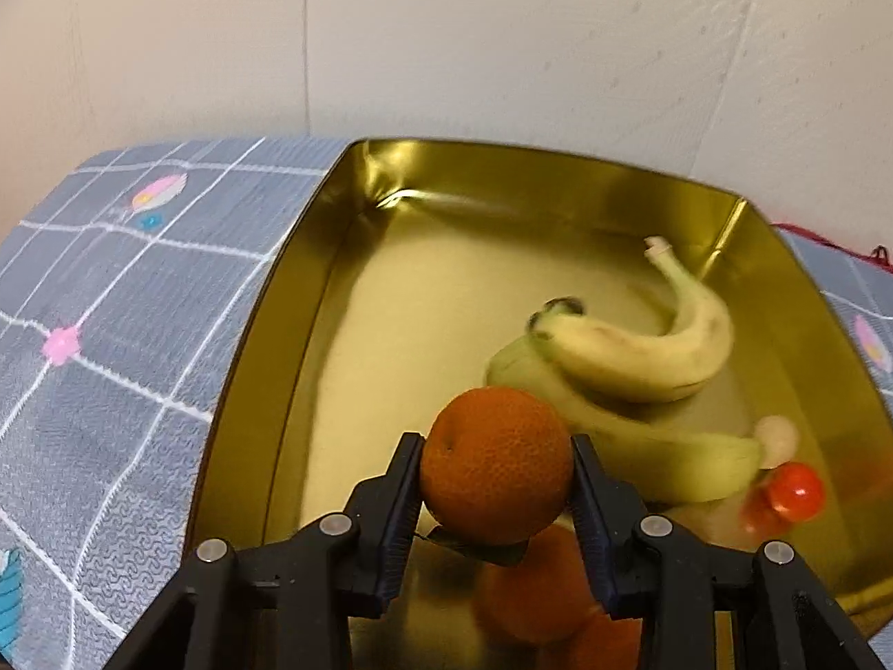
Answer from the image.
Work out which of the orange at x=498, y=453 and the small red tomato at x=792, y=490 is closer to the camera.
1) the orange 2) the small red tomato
1)

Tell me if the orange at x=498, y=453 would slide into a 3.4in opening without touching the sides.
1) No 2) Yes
2)

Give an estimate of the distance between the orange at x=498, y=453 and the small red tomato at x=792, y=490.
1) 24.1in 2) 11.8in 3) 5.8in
3)

